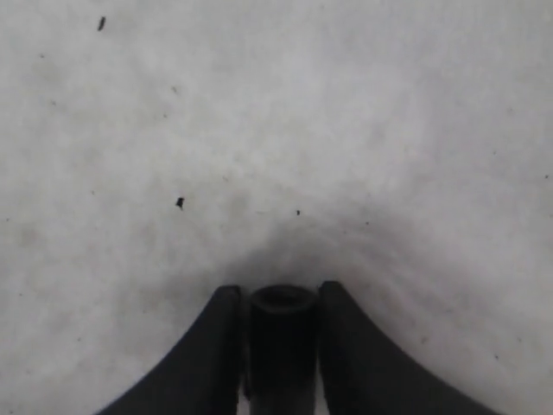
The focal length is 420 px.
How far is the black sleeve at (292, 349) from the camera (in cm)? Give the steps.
True size ≈ 1.7 cm
Opposite edges: (249, 349), (316, 349)
Size in pixels = 316 - 249 = 67 px
Depth = focal length × true size / size in pixels = 420 × 1.7 / 67 = 10.7 cm
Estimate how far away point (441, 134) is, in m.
0.109
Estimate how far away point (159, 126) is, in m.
0.109
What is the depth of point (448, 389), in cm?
7.0
